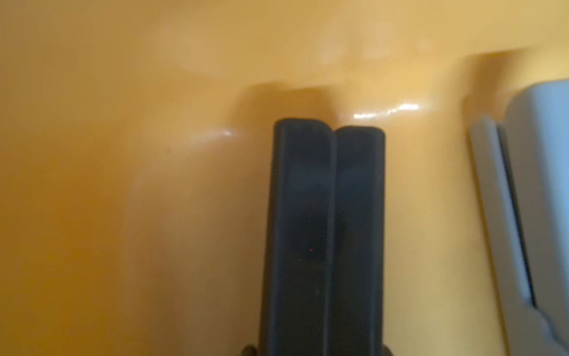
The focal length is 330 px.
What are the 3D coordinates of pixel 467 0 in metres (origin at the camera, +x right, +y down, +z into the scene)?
(0.047, -0.043, 0.081)

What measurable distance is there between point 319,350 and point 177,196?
70 millimetres

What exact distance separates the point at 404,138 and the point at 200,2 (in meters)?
0.078

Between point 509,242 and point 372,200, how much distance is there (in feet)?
0.174

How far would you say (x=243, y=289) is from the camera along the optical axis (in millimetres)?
114

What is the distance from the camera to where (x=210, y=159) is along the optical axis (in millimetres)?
120

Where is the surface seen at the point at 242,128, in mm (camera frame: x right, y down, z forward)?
(-14, -16, 118)

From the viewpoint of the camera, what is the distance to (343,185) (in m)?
0.080

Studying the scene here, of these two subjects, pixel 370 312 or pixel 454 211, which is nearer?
pixel 370 312

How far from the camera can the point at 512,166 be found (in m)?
0.092

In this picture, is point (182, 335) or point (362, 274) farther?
point (182, 335)

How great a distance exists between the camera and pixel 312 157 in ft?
0.263

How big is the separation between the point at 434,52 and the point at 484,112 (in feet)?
0.109

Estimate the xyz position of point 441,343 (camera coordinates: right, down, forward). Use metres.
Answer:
(0.052, 0.051, 0.107)

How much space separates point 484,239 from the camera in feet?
0.364

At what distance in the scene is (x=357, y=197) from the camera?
8.0 cm

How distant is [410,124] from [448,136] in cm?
1.4

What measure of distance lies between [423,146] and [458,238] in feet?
0.106

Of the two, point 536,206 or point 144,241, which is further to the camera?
point 144,241

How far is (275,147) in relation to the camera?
8.2 centimetres

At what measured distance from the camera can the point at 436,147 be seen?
4.57 inches
